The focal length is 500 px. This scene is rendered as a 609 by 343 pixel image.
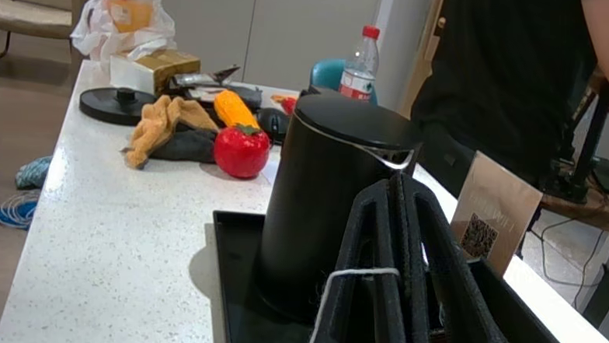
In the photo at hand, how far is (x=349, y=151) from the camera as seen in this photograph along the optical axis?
15.39 inches

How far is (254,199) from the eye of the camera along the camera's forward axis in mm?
668

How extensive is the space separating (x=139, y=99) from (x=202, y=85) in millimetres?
135

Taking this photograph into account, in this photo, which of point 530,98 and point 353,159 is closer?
point 353,159

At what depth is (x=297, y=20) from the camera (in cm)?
208.3

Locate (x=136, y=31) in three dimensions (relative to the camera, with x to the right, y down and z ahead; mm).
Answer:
(-296, -247, 954)

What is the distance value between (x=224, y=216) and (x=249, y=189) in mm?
119

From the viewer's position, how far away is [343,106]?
1.497ft

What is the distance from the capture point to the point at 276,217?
0.45 meters

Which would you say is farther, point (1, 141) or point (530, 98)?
point (1, 141)

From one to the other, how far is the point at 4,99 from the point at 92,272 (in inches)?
118.96

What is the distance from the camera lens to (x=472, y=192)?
1.694 ft

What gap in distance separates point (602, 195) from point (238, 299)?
1.01 meters

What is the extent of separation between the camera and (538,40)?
2.833ft

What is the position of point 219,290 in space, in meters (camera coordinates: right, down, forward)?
(-0.078, 0.112, 0.472)

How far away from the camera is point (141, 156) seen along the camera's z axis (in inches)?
27.04

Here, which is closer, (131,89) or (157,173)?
(157,173)

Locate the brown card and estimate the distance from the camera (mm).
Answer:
(492, 215), 485 mm
